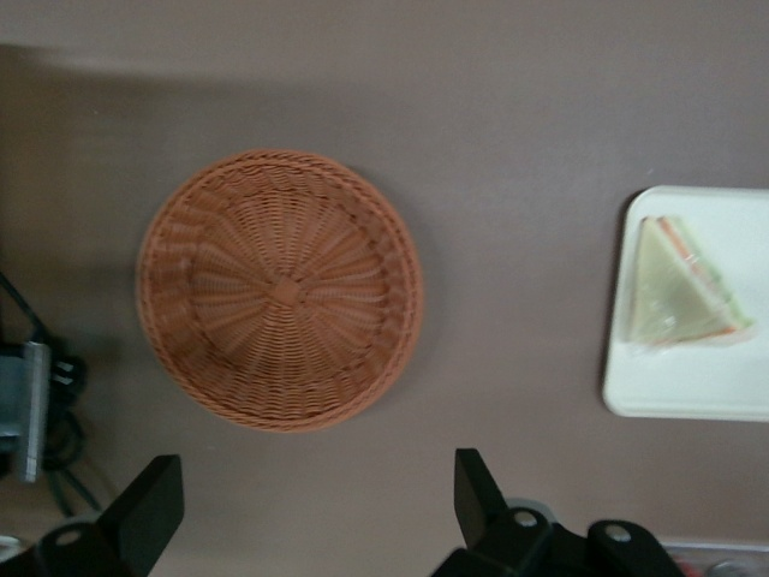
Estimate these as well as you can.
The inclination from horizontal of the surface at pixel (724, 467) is 0 degrees.
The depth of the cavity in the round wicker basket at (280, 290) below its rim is 5 cm.
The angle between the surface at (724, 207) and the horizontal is 1 degree.
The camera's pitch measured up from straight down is 9 degrees.
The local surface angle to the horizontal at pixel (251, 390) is 43 degrees.
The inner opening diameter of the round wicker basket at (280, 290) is 28 cm.
